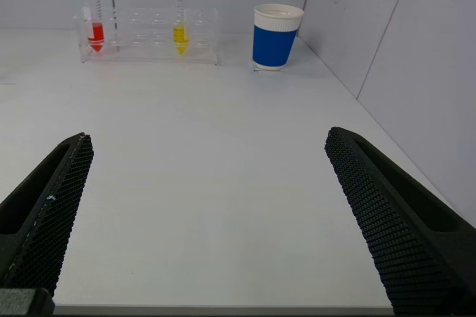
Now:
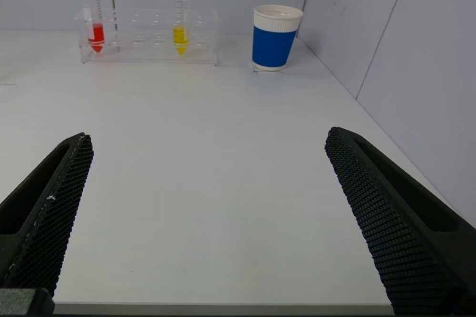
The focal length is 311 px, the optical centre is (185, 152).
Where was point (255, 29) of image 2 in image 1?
[256, 28]
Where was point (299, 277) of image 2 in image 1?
[300, 278]
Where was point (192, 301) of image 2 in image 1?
[193, 302]
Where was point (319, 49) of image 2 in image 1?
[319, 48]
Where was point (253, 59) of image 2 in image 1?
[254, 58]
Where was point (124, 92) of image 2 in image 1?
[124, 91]
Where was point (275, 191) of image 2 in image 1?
[275, 192]
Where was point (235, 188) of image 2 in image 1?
[236, 188]
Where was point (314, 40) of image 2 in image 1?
[315, 39]
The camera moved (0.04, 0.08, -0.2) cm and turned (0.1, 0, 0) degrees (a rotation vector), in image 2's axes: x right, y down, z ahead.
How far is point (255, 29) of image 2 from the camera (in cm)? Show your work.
Same point in image 1: (256, 28)
Lens distortion: small
Without the rotation = (256, 28) rotated by (-0.1, 0, 0) degrees = (256, 29)
Disparity in x = 256 - 255 = 1 px, too small to triangulate
Depth ≈ 50.3 cm
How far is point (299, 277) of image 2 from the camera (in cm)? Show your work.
Same point in image 1: (300, 278)
Lens distortion: small
Without the rotation = (300, 278) rotated by (-0.1, 0, 0) degrees = (300, 279)
Disparity in y = 279 - 277 = 2 px, too small to triangulate
Depth ≈ 23.1 cm
